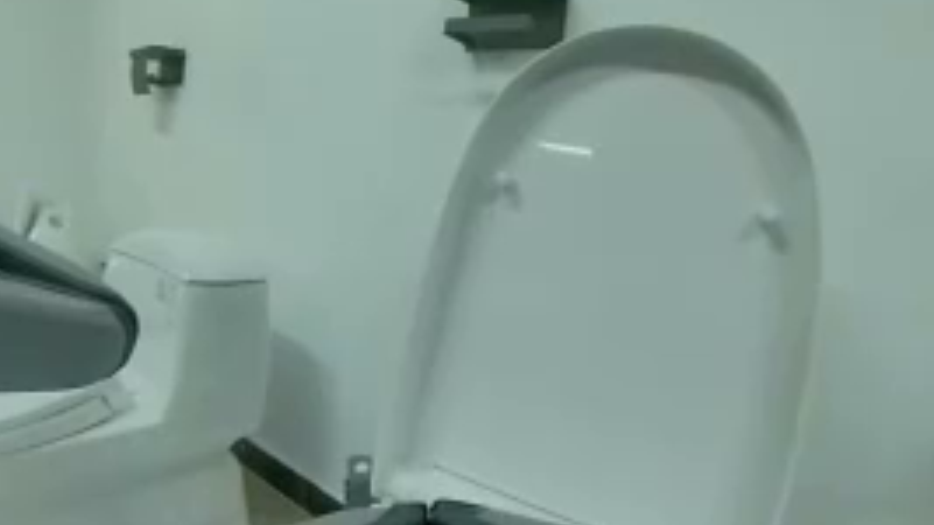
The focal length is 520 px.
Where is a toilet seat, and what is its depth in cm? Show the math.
Position in the image: (624, 295)
Edge pixels: (436, 238), (814, 324)
Size in the image = √((814 − 436)² + (324 − 238)²) = 388 px
Real size ≈ 37.4 cm
Depth = focal length × real size ÷ size in the image = 520 × 37.4 ÷ 388 = 50.1 cm
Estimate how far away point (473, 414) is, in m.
0.557
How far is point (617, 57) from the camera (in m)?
0.505
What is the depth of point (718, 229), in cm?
45.4
